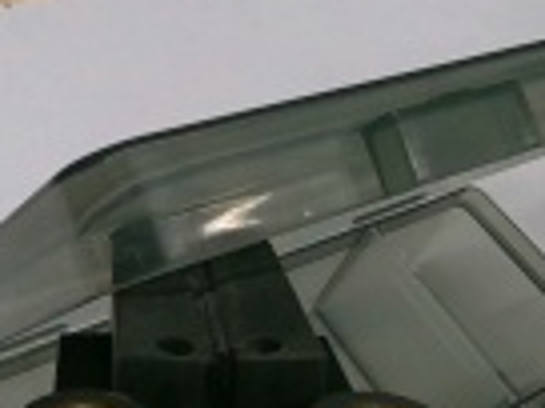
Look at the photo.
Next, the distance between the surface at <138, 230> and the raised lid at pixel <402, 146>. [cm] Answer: The vector from the surface at <138, 230> to the raised lid at pixel <402, 146> has a length of 3.2 centimeters.
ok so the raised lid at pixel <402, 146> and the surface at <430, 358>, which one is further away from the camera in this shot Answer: When the raised lid at pixel <402, 146> and the surface at <430, 358> are compared by camera distance, the farther is the surface at <430, 358>.
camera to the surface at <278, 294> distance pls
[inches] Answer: Seen from the camera, the surface at <278, 294> lies at a depth of 3.6 inches.
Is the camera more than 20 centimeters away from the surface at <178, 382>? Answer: No
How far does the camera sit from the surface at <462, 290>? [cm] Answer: From the lens, the surface at <462, 290> is about 27.4 centimeters away.
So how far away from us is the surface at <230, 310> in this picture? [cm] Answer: The distance from the camera to the surface at <230, 310> is 8.8 centimeters.
